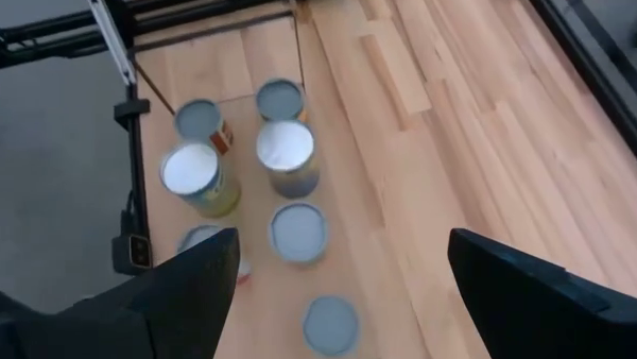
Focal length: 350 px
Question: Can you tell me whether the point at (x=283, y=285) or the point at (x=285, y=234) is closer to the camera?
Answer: the point at (x=285, y=234)

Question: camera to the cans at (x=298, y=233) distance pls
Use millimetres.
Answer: 364 mm

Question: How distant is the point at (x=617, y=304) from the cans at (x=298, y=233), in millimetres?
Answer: 312 mm

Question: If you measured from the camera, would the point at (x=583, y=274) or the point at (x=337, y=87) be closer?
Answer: the point at (x=583, y=274)

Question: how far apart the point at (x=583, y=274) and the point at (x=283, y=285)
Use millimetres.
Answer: 396 mm

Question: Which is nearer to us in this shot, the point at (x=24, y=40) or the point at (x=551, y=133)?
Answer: the point at (x=551, y=133)

